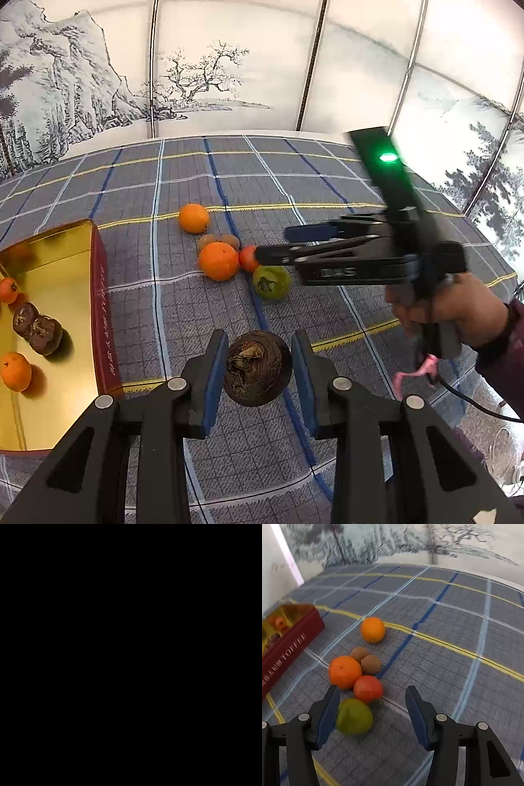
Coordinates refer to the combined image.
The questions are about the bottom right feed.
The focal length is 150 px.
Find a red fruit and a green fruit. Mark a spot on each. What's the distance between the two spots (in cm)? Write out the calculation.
Red fruit: at (368, 689), depth ~ 14.6 cm
Green fruit: at (355, 717), depth ~ 12.3 cm
Gap across the image ~ 2.3 cm
Depth gap = 14.6 - 12.3 = 2.3 cm
Distance = sqrt(gap across the image**2 + depth gap**2) = sqrt(2.3**2 + 2.3**2) = 3.3 cm
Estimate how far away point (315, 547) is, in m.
0.743
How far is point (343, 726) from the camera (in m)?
0.120
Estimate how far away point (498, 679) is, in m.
0.133
